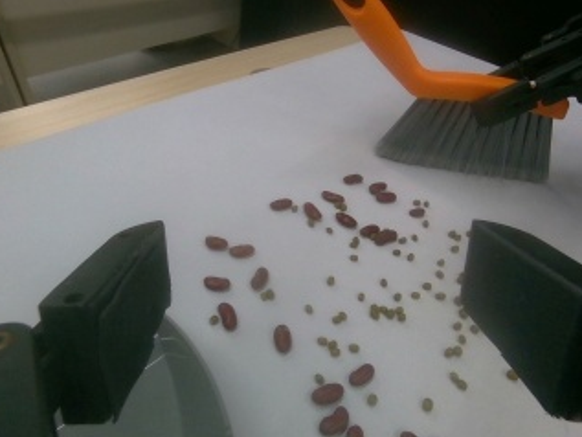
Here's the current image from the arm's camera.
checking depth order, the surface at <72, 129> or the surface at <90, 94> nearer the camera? surface at <72, 129>
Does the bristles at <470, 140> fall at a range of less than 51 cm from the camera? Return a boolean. true
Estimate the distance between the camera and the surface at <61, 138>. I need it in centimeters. 31.7
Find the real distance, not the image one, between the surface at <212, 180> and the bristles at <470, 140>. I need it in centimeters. 23.4
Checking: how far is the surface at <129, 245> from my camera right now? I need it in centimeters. 8.2
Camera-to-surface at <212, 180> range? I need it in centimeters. 29.9
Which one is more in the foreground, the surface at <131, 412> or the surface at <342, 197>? surface at <131, 412>
